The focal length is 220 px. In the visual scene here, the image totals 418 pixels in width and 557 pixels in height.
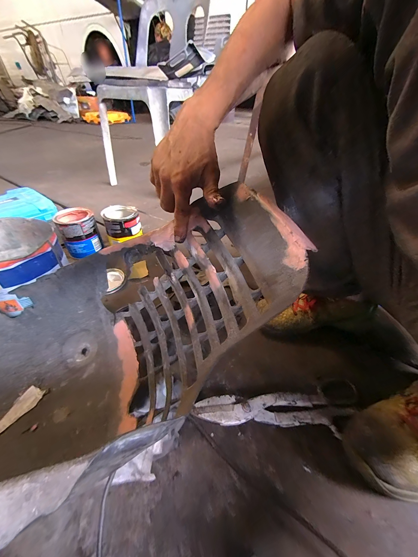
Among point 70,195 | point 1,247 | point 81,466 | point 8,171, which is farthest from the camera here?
point 8,171

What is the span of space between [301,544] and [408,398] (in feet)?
0.775

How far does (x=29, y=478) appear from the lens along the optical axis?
4.80 inches

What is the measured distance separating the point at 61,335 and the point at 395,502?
21.38 inches

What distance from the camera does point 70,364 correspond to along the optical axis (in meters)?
0.369

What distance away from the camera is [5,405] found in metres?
0.348

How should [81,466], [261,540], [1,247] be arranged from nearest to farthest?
[81,466] < [261,540] < [1,247]

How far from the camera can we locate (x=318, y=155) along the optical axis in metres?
0.263

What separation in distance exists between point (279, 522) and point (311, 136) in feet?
1.521

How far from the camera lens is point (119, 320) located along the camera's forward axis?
14.28 inches

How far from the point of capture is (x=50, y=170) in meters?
1.313

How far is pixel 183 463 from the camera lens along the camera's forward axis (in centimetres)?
31.5

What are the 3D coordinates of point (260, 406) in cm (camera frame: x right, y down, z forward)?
(8.1, 20.3, 35.0)

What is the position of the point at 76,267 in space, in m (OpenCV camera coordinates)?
(-0.218, -0.018, 0.365)

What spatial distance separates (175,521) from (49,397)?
0.249 meters

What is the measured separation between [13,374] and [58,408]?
0.106 metres

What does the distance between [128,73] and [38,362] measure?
1.143 m

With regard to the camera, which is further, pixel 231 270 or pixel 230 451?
pixel 230 451

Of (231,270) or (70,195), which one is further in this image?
(70,195)

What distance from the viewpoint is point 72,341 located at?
378mm

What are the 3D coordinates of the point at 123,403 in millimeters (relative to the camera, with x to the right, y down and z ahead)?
(-118, 174, 306)

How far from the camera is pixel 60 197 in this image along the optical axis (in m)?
0.978
